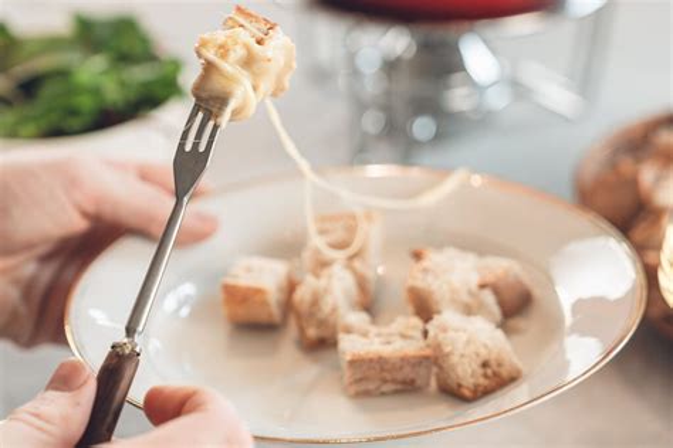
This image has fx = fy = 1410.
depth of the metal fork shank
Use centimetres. 43.8 centimetres.
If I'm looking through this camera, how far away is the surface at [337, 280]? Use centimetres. 56.4 centimetres.
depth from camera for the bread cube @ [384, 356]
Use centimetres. 51.4 centimetres.
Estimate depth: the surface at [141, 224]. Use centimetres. 59.0 centimetres.
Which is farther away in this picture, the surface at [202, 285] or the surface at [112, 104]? The surface at [112, 104].
